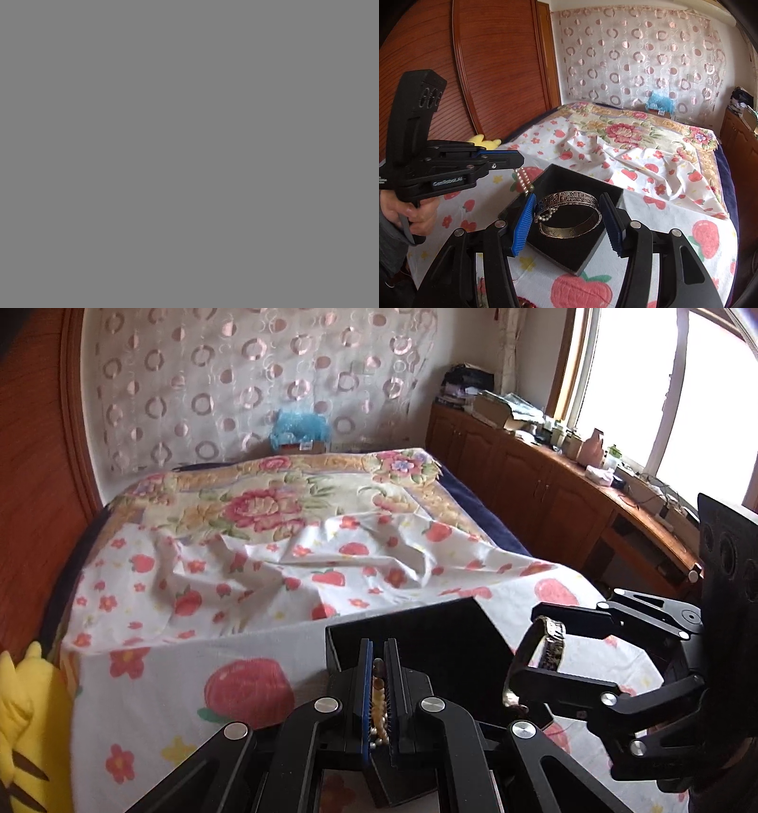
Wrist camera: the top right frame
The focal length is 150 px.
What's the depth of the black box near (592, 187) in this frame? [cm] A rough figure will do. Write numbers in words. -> Twenty-one centimetres
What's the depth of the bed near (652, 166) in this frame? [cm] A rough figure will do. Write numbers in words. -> Sixty-five centimetres
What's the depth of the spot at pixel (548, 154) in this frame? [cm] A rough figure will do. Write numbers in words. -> Seventy-eight centimetres
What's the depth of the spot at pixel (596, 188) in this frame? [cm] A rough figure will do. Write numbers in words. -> Twenty-one centimetres
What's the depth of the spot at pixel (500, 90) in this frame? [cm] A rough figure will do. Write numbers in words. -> Eighty-four centimetres
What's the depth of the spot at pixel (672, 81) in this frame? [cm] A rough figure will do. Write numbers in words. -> One hundred twenty-three centimetres
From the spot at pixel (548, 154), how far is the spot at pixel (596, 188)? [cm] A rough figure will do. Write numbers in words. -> Fifty-nine centimetres
